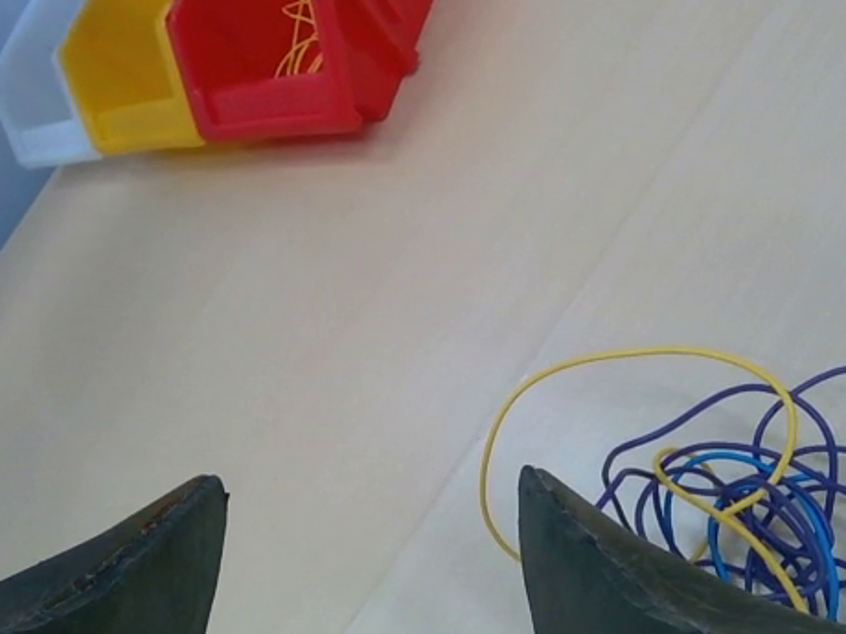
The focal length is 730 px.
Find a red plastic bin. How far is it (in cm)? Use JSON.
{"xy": [254, 87], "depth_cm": 38.3}
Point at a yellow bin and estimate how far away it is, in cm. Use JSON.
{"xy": [120, 67], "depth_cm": 49.4}
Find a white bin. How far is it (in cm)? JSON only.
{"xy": [30, 94], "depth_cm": 56.1}
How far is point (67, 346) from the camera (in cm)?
47.8
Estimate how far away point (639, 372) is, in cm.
24.8
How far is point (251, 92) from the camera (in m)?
0.386
